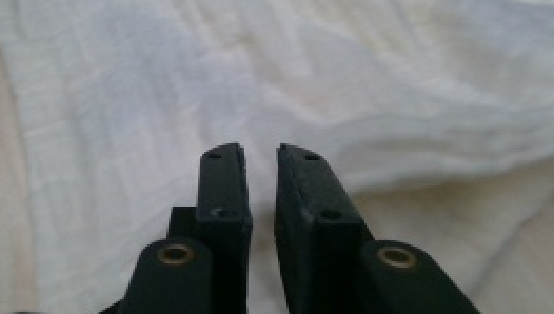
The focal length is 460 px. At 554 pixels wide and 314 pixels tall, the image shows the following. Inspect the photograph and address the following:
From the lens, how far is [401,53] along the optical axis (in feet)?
0.573

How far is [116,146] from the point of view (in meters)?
0.156

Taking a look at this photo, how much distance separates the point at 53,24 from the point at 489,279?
0.182m

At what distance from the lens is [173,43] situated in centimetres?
17.5

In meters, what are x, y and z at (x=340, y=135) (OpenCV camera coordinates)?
(0.021, -0.007, 0.158)

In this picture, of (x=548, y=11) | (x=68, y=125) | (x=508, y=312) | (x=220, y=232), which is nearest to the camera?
(x=220, y=232)

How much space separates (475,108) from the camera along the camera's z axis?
16.5 centimetres

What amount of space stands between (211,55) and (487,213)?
107 mm

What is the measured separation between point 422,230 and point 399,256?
0.080m

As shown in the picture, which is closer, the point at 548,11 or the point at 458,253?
the point at 458,253

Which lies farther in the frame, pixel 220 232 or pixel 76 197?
pixel 76 197

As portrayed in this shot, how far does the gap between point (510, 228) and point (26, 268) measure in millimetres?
150

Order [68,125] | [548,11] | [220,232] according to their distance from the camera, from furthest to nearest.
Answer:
[548,11] → [68,125] → [220,232]

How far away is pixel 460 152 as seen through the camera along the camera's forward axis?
0.156m

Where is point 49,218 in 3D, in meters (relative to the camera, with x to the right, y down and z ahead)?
(-0.076, 0.021, 0.144)

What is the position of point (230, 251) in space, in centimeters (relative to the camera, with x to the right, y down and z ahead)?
(-0.8, 1.5, 7.3)

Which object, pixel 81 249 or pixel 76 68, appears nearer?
pixel 81 249

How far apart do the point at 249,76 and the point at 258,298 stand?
0.079 metres

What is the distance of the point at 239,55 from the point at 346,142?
0.052 meters

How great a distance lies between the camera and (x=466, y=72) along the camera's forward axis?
172mm

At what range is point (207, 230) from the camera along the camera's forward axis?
72mm

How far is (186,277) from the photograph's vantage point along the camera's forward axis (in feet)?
0.202

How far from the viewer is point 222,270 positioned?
0.240ft
